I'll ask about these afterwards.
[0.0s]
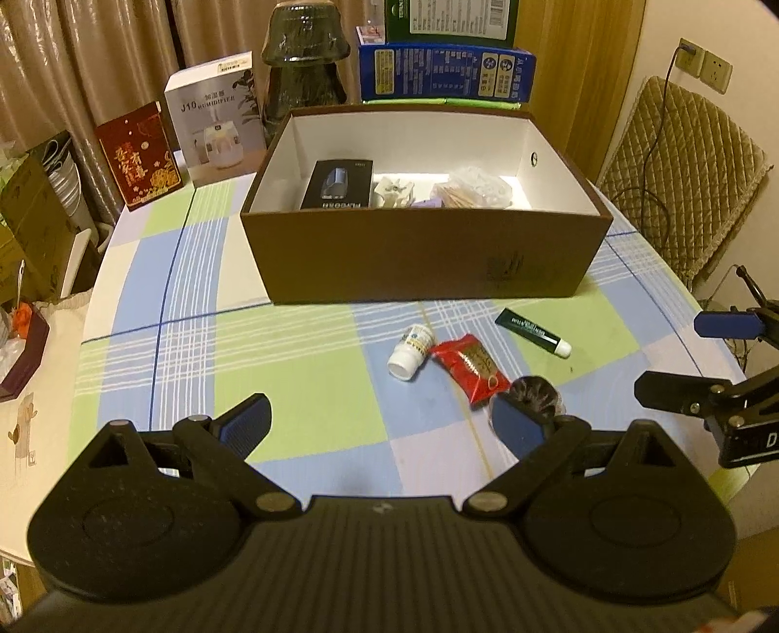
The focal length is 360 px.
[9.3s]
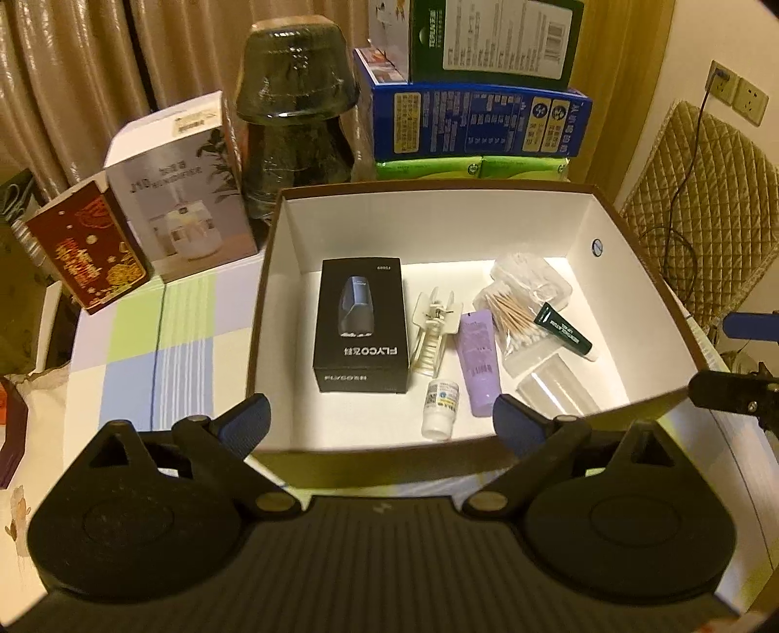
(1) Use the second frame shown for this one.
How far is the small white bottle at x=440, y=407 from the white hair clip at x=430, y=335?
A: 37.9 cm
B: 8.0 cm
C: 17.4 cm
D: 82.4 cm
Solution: B
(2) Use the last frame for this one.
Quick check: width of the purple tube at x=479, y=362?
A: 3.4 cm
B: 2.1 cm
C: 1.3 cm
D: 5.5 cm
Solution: A
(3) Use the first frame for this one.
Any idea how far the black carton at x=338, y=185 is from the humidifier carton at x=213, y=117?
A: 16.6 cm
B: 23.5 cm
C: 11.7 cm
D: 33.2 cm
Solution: B
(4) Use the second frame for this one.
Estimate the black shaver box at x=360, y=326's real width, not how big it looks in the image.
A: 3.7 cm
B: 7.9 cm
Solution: B
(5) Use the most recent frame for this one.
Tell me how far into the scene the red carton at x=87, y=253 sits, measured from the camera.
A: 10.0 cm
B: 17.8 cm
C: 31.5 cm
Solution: C
